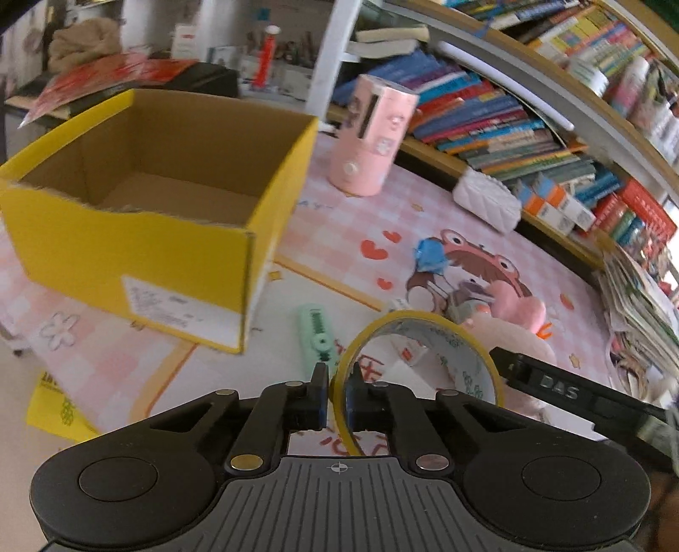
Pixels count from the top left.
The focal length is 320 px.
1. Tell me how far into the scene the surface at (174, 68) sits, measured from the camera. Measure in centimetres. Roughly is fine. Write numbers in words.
fifty-two centimetres
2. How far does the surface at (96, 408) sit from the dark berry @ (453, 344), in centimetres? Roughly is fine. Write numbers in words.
not found
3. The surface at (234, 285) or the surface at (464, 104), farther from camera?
the surface at (464, 104)
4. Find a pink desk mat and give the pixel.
(348, 221)
